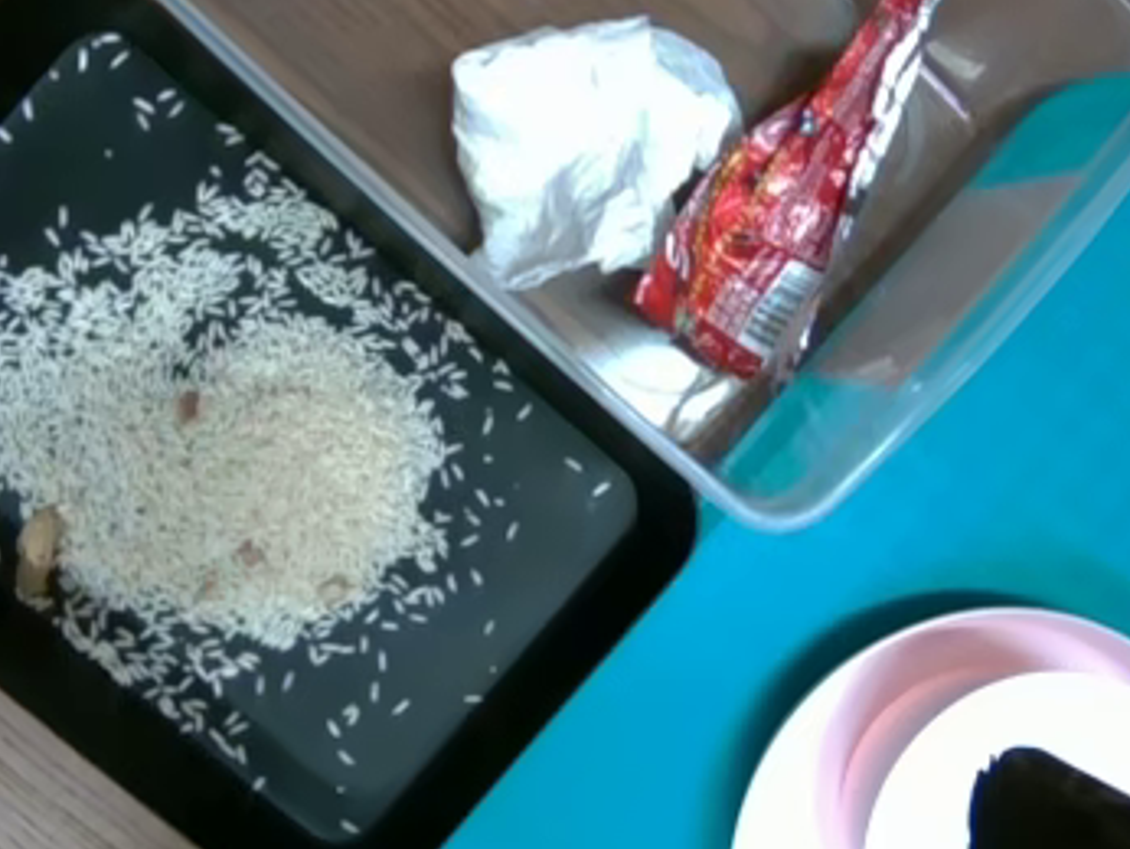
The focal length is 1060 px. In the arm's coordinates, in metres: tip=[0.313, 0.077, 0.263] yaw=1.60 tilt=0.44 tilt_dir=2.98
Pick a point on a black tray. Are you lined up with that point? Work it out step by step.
Black tray: pixel (324, 837)
Spot straight below the gripper: (399, 494)
Error right in the image ≈ -0.025 m
Error up in the image ≈ -0.119 m
Image right, in the arm's axes = (cos(yaw), sin(yaw)) = (cos(1.60), sin(1.60)) = (-0.029, 1.000)
Image up, in the arm's axes = (-sin(yaw), cos(yaw)) = (-1.000, -0.029)
Move = error right × image right + error up × image up = -0.025 × (-0.029, 1.000) + (-0.119) × (-1.000, -0.029) = (0.120, -0.022) m
New position = tip + move = (0.313, 0.077) + (0.120, -0.022) = (0.433, 0.055) m
Distance to move = √(0.120² + (-0.022)²) = 0.122 m
Lined up (within 0.02 m)? 0.122 ≥ 0.02, so no
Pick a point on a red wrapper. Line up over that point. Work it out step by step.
Red wrapper: pixel (733, 282)
Spot straight below the gripper: (399, 494)
Error right in the image ≈ 0.101 m
Error up in the image ≈ 0.069 m
Image right, in the arm's axes = (cos(yaw), sin(yaw)) = (cos(1.60), sin(1.60)) = (-0.029, 1.000)
Image up, in the arm's axes = (-sin(yaw), cos(yaw)) = (-1.000, -0.029)
Move = error right × image right + error up × image up = 0.101 × (-0.029, 1.000) + 0.069 × (-1.000, -0.029) = (-0.072, 0.099) m
New position = tip + move = (0.313, 0.077) + (-0.072, 0.099) = (0.241, 0.176) m
Distance to move = √((-0.072)² + 0.099²) = 0.122 m
Already lined up (within 0.02 m)? 0.122 ≥ 0.02, so no
